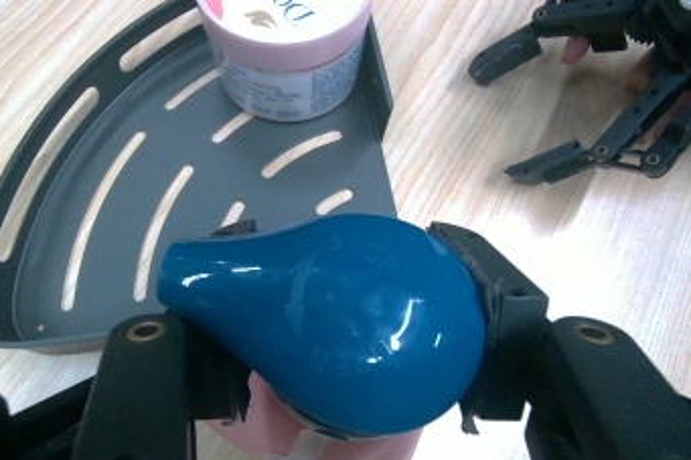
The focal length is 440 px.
Q: Which of the dark slotted tray at x=69, y=183 and the glossy blue teardrop-shaped cap at x=335, y=298 is at the greater distance from the camera?
A: the dark slotted tray
Q: Wider than 0.03 metres? I mean the glossy blue teardrop-shaped cap at x=335, y=298.
A: yes
Q: What distance separates the dark slotted tray at x=69, y=183 from the glossy blue teardrop-shaped cap at x=335, y=298?
A: 0.246 metres
